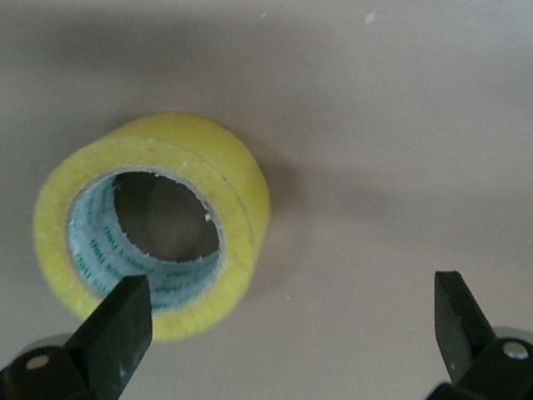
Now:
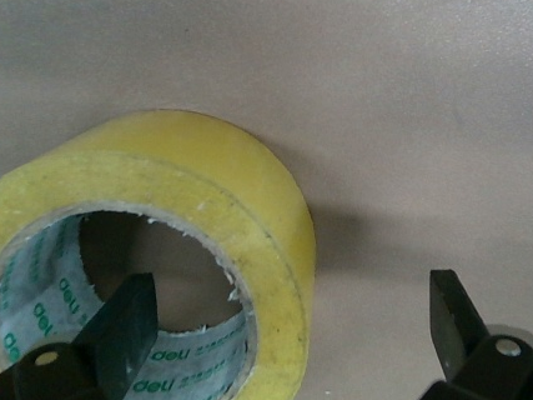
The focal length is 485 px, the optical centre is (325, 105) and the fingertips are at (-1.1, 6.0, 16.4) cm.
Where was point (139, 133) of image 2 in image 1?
[146, 124]
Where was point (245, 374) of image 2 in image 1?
[221, 267]
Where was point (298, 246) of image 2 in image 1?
[247, 187]
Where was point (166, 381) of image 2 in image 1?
[176, 286]
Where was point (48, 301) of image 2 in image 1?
[98, 239]
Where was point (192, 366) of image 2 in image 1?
[193, 278]
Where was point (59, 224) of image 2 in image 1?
[103, 182]
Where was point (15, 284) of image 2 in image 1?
[80, 223]
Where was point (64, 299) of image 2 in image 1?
[108, 239]
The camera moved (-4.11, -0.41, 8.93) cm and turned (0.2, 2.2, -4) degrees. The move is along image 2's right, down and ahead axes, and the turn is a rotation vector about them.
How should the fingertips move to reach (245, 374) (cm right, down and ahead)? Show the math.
Same point in image 1: (221, 267)
Lens distortion: small
Corrected for the turn = (221, 267) rotated by (-0.2, -2.2, 4) degrees = (190, 262)
Shift in y = 262 - 374 = -112 px
Pixels from centre = 262 - 105 = 157 px
Depth = (focal length * move down - pixels from centre * move ahead) / shift = (485 * (-0.41) - 157 * 8.93) / (-112) = (-198.85 - 1402.01) / (-112) = -1600.86 / (-112) = 14.3 cm
Right of the camera = (x - centre x) * depth / focal length = (245 - 325) * 14.3 / 485 = -2.4 cm
Down from the camera = (y - centre y) * depth / focal length = (374 - 105) * 14.3 / 485 = 7.9 cm
From the fingertips = (right, down, depth) - fingertips = (-2.4, 7.9, 14.3) - (-1.1, 6.0, 16.4) = (-1.3, 1.9, -2.1) cm
Would closing now pinch that exact spot? maybe
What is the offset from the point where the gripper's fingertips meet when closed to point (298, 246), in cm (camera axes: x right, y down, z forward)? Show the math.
Same point in image 1: (247, 187)
Lens distortion: small
Corrected for the turn = (247, 187) rotated by (-0.2, -2.2, 4) degrees = (222, 183)
Shift in x = 222 - 298 = -76 px
Pixels from centre = 222 - 325 = -103 px
Depth = (focal length * move right - pixels from centre * move ahead) / shift = (485 * (-4.11) - (-103) * 8.93) / (-76) = (-1993.35 - (-919.79)) / (-76) = -1073.56 / (-76) = 14.1 cm
Right of the camera = (x - centre x) * depth / focal length = (298 - 325) * 14.1 / 485 = -0.8 cm
Down from the camera = (y - centre y) * depth / focal length = (246 - 105) * 14.1 / 485 = 4.1 cm
From the fingertips = (right, down, depth) - fingertips = (-0.8, 4.1, 14.1) - (-1.1, 6.0, 16.4) = (0.3, -1.9, -2.3) cm
Would closing now pinch that exact spot? no
